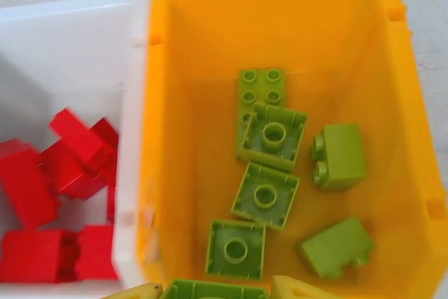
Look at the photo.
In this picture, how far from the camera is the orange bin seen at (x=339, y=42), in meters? It's about 0.181 meters away.
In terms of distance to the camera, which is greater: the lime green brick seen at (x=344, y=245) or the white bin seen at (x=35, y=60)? It would be the white bin.
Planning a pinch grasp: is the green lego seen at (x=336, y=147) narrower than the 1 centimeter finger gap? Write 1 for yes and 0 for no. 0
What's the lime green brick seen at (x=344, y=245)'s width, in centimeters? Around 1.9 centimeters, I'd say.
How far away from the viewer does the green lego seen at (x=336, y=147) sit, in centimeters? Roughly 17.1 centimeters.
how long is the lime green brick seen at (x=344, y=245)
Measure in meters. About 0.033 meters.
